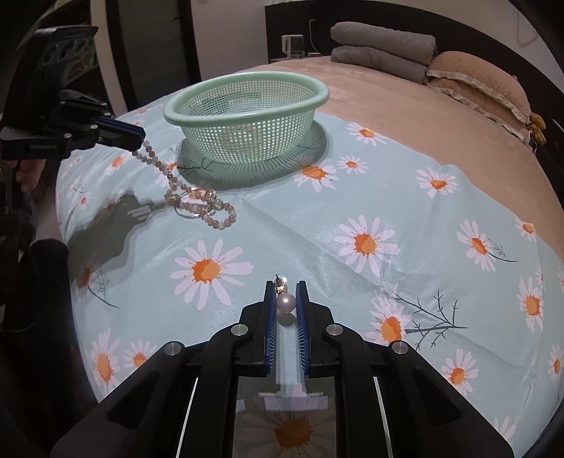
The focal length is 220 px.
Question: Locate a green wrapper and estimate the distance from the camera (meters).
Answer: I don't see the green wrapper anywhere in the frame.

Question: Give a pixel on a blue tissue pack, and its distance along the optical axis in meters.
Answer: There isn't a blue tissue pack in this view.

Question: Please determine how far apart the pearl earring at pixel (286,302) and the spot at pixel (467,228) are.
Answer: The actual distance between the pearl earring at pixel (286,302) and the spot at pixel (467,228) is close to 0.202 meters.

